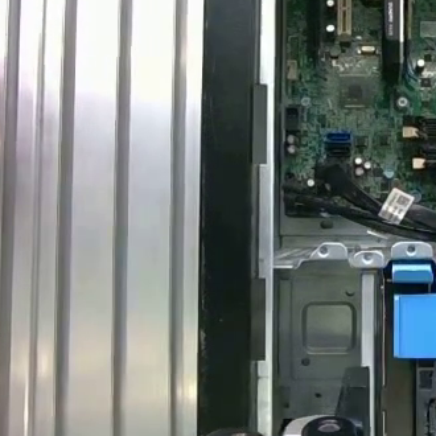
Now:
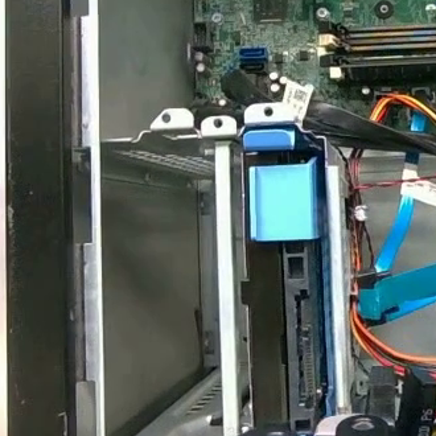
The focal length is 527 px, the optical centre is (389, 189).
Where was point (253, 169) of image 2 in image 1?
[396, 298]
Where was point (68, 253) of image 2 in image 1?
[247, 368]
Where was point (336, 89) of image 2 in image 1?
[412, 173]
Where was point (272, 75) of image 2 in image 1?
[357, 160]
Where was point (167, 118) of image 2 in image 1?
[324, 250]
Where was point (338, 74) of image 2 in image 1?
[420, 165]
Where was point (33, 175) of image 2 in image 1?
[222, 304]
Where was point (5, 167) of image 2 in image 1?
[199, 297]
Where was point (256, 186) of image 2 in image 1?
[400, 313]
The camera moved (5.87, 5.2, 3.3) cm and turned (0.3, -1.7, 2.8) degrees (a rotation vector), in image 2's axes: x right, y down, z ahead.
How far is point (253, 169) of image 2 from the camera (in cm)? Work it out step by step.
Match in image 1: (396, 298)
Lens distortion: small
Without the rotation = (396, 298) rotated by (-0.3, 1.7, -2.8) degrees = (417, 300)
Parallax in x = 417 - 253 = 164 px
Pixels from centre = 417 - 389 = 28 px
Depth = (focal length * move right - pixels from centre * move ahead) / parallax = (527 * 5.87 - 28 * 3.3) / 164 = (3093.49 - 92.4) / 164 = 3001.09 / 164 = 18.3 cm
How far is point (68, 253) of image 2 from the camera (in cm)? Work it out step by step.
Match in image 1: (247, 368)
Lens distortion: too large to triangulate
Depth: about 16.6 cm
